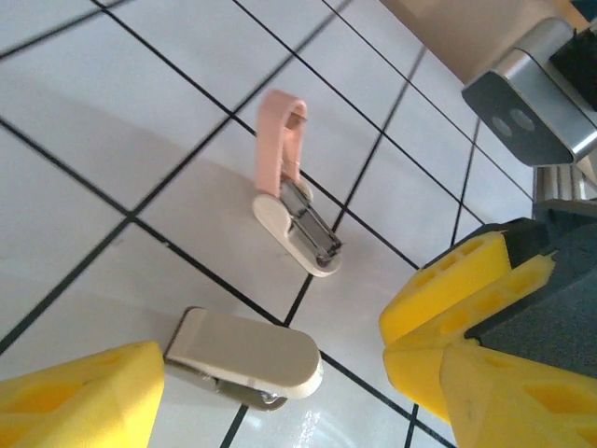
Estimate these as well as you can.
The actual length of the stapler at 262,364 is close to 2.6 in.
